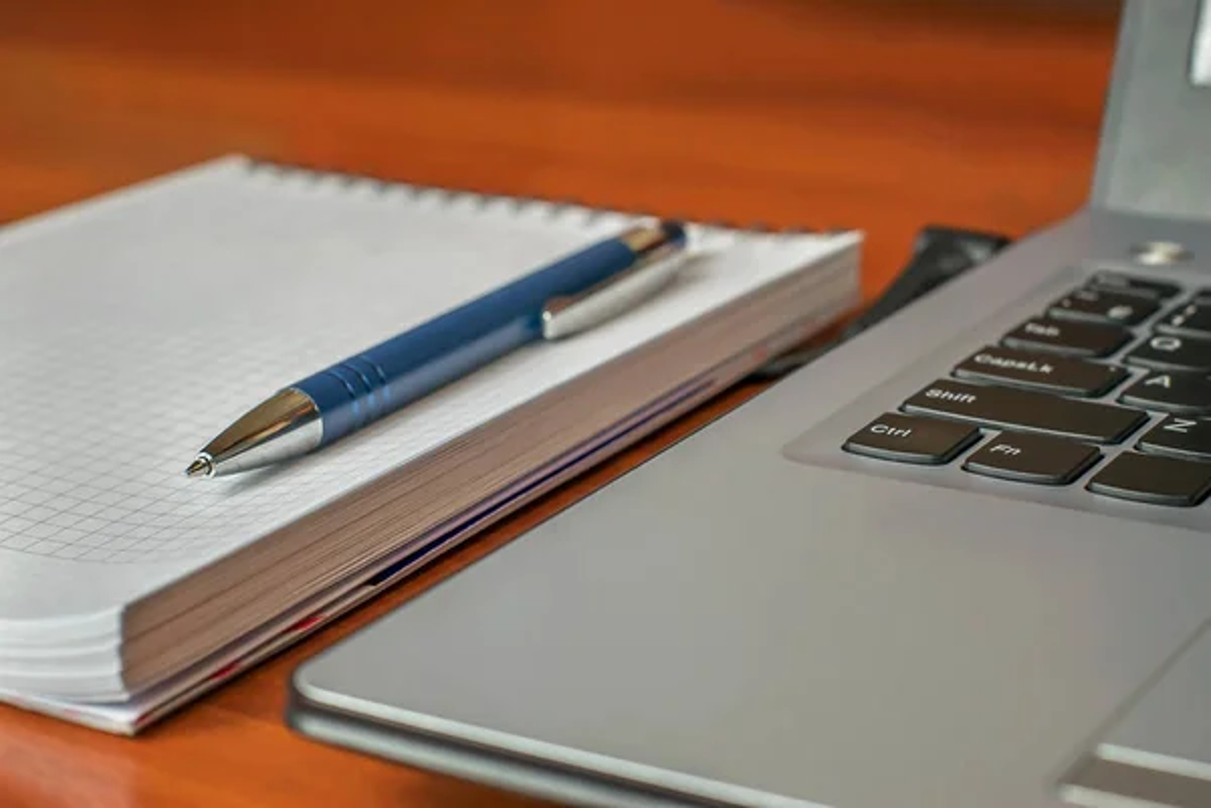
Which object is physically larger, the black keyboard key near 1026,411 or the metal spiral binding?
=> the metal spiral binding
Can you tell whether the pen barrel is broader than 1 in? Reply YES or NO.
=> NO
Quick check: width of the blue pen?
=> roughly 0.4 in
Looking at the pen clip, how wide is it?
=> roughly 0.3 in
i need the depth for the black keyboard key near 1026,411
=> roughly 17.7 in
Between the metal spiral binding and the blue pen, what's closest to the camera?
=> the blue pen
